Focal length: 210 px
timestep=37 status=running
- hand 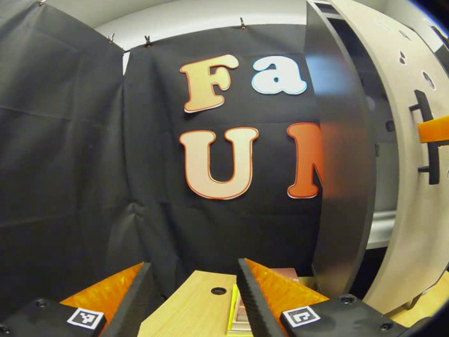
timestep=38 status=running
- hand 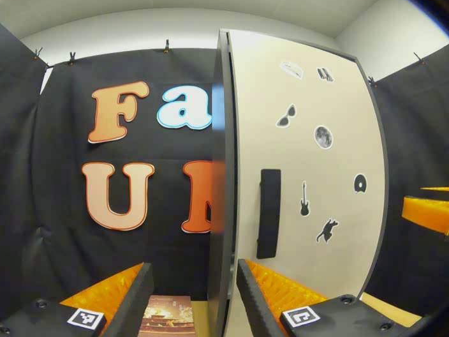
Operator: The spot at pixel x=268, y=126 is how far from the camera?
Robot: About 347 mm.
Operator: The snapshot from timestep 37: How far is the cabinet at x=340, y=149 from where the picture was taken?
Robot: About 410 mm.
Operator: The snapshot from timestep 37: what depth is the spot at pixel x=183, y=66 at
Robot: About 812 mm.
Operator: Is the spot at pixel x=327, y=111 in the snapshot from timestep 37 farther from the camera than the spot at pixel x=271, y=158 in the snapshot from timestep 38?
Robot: Yes.
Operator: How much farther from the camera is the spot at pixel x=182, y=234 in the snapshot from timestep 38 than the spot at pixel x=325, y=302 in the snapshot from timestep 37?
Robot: 637 mm.
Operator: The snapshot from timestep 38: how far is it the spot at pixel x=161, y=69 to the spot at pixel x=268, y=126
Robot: About 729 mm.
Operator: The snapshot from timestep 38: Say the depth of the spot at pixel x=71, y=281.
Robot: About 582 mm.
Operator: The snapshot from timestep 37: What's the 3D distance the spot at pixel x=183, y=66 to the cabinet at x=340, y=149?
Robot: About 762 mm.
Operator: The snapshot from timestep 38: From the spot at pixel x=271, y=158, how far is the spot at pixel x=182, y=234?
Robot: About 526 mm.
